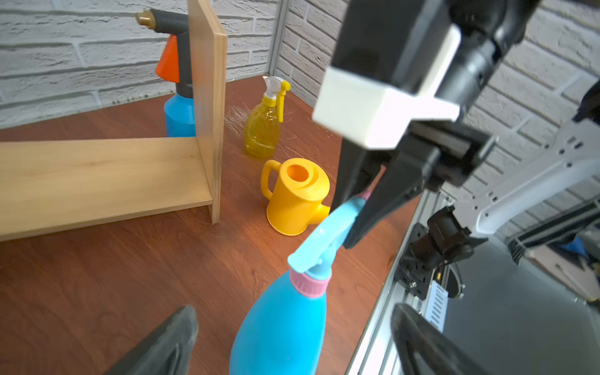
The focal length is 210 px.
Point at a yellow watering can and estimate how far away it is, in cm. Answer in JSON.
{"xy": [298, 197], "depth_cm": 35.2}
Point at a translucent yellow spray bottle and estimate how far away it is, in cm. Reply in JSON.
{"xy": [263, 130], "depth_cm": 48.8}
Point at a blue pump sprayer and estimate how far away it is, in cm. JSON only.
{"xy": [178, 110], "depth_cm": 39.8}
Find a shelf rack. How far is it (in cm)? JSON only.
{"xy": [97, 175], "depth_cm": 30.5}
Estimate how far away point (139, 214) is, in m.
0.296
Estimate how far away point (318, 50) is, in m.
0.726
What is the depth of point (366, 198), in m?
0.168
